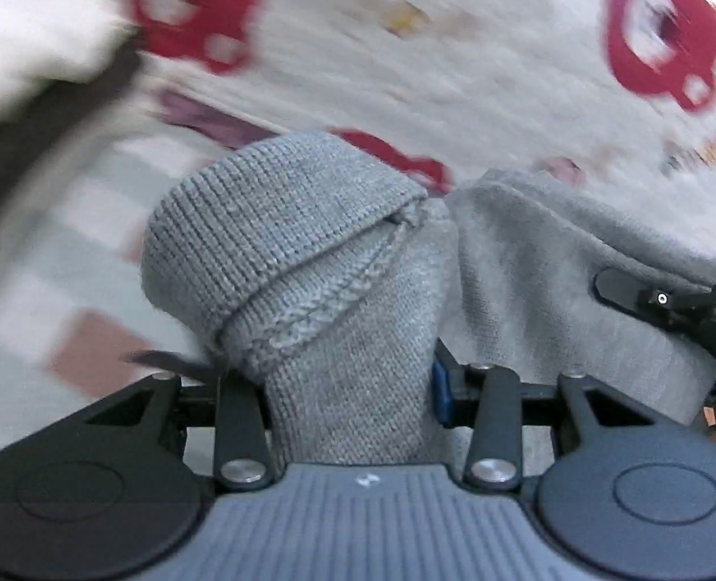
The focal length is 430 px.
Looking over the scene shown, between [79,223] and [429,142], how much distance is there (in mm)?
404

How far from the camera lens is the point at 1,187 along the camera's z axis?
202 millimetres

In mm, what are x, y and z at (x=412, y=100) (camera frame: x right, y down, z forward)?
(65, -226, 477)

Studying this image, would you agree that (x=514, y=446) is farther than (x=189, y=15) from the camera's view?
No

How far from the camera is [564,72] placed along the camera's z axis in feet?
1.415

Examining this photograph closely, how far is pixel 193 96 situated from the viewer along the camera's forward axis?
481mm

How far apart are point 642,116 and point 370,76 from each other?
0.365m

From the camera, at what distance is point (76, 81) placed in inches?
10.10

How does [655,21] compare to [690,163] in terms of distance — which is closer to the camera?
[655,21]

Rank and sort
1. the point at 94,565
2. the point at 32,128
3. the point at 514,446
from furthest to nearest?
the point at 32,128 → the point at 514,446 → the point at 94,565

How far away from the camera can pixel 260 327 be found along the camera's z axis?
0.103 m

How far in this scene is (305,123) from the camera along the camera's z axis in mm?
508

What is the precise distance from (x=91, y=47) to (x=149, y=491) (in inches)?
13.73

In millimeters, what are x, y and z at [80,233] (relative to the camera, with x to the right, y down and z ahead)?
(-239, -44, 315)

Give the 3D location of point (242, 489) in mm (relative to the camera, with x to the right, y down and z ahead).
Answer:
(-19, 32, 63)

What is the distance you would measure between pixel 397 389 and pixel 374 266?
36 mm

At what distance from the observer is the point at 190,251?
10.3cm

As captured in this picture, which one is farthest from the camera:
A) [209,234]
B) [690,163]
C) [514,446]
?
[690,163]

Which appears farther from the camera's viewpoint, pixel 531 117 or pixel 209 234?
pixel 531 117

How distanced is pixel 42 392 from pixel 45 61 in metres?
0.222

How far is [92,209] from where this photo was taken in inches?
13.20

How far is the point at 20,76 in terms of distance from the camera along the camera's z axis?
183 millimetres

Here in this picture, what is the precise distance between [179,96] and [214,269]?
48.2 centimetres
